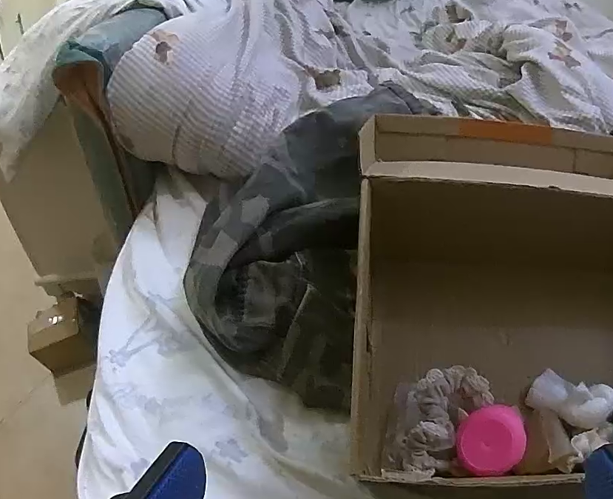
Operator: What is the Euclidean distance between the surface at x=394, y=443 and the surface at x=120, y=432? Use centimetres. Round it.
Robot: 21 cm
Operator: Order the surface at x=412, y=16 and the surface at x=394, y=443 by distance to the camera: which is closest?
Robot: the surface at x=394, y=443
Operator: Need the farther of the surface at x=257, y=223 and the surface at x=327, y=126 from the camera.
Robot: the surface at x=327, y=126
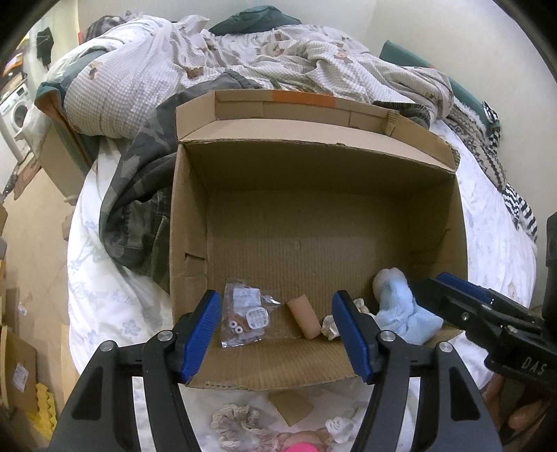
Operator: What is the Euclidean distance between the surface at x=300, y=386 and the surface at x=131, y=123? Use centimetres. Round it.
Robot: 43 cm
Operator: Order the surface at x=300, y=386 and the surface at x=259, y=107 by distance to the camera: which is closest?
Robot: the surface at x=300, y=386
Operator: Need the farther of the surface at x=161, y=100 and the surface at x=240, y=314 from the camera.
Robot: the surface at x=161, y=100
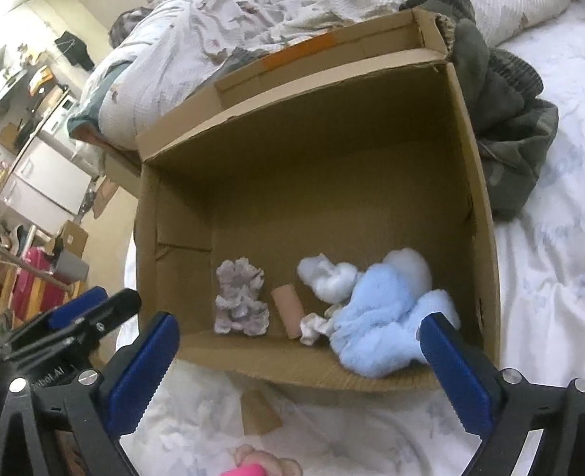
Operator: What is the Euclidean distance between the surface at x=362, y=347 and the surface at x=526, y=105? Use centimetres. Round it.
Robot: 25 cm
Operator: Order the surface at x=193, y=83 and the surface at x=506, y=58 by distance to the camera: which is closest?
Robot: the surface at x=506, y=58
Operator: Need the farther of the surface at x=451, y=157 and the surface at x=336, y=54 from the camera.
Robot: the surface at x=336, y=54
